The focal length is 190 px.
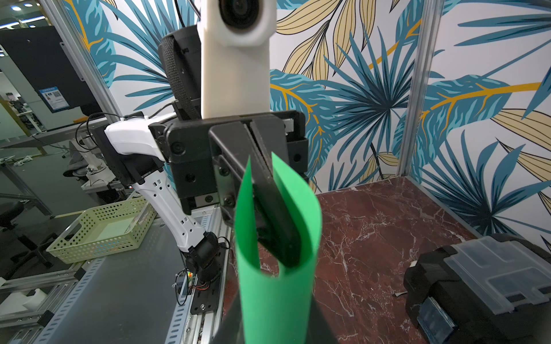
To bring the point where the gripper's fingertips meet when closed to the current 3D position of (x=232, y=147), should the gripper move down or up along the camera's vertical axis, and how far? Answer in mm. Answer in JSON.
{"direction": "up", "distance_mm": 61}

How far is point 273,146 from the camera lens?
10.7 cm

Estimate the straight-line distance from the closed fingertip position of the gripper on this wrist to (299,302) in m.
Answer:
0.047

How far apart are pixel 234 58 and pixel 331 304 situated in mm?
532

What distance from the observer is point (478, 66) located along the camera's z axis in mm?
482

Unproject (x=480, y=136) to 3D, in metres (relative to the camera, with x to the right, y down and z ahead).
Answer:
(0.552, -0.081, 0.507)

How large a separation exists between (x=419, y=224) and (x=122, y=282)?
943mm

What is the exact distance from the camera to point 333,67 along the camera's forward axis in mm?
612

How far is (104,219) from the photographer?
33.73 inches

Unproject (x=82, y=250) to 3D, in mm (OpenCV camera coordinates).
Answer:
(-666, 268, 681)

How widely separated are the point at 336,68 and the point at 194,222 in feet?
1.962

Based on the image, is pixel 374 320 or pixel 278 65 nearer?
pixel 374 320

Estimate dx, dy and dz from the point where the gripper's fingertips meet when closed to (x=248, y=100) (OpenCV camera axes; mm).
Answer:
(-16, -94, 37)

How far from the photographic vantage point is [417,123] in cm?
70.4

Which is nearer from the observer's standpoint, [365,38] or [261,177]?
[261,177]

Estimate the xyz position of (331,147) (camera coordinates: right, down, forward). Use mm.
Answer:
(237, -79, 752)

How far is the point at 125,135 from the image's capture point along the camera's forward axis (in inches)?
13.04

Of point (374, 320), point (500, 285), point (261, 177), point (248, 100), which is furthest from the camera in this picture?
point (374, 320)

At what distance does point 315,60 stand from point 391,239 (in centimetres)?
55.3

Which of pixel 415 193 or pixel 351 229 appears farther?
pixel 415 193

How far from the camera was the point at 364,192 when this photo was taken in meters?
0.748

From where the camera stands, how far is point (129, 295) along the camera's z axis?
1.858 feet

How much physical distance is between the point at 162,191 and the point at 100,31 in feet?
1.551

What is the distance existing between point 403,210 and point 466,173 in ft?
0.628

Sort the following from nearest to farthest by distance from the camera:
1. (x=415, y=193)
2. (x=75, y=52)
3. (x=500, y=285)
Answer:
1. (x=500, y=285)
2. (x=75, y=52)
3. (x=415, y=193)

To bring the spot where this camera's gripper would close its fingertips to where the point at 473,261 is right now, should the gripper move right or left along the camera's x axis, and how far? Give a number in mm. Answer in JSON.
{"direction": "right", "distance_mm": 328}

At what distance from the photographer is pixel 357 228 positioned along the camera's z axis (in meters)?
0.622
